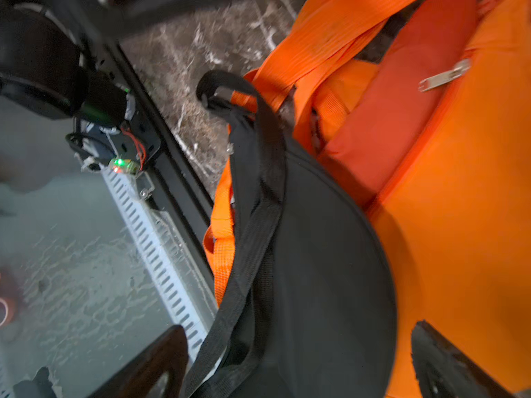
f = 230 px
Operator: Suppose a fan blew on the orange bag at 500,212 from the side that faces the centre of the picture. Which way would it get pushed, left or right?
Robot: Right
Operator: Would nudging the camera rightward bring the orange bag at 500,212 closer to the middle of the view?
Robot: Yes
